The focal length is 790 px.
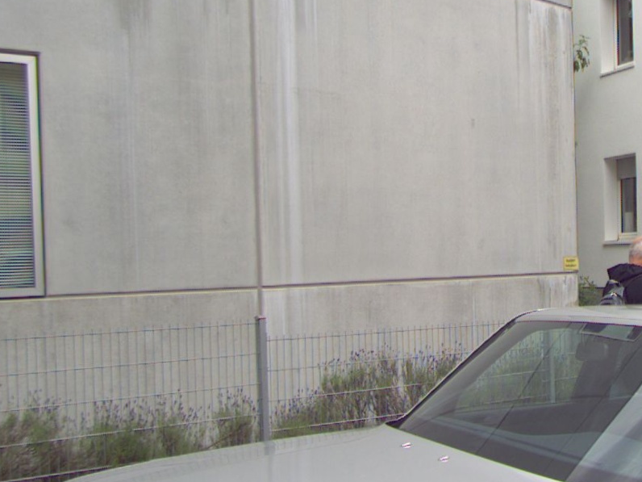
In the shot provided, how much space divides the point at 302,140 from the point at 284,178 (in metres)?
0.36

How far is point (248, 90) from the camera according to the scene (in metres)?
6.68

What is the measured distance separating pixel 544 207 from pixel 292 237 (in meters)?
3.24

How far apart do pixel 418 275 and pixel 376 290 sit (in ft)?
1.86

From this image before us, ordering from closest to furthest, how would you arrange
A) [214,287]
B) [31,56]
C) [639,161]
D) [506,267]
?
[31,56]
[214,287]
[506,267]
[639,161]

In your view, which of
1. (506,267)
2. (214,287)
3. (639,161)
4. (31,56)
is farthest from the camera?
(639,161)

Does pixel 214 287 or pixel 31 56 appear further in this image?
pixel 214 287

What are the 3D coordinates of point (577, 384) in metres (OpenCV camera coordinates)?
(1.18, 0.64, 3.53)

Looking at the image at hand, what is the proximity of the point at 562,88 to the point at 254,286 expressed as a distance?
14.6 ft

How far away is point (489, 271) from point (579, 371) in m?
4.71

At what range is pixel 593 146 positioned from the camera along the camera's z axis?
1505 centimetres

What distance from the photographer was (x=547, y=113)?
867cm

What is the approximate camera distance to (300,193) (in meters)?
6.87

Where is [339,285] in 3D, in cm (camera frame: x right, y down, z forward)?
(18, 38, 708)

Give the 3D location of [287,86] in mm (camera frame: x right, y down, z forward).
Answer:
(-259, -1243, 6843)

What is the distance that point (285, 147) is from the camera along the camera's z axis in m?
6.81

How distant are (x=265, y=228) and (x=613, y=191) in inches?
410

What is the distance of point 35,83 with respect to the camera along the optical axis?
6.10m

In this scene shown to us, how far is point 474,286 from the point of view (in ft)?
26.2

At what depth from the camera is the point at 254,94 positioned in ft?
22.0

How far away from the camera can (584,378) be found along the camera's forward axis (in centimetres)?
340

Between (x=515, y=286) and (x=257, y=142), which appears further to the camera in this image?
(x=515, y=286)

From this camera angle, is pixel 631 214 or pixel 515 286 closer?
pixel 515 286
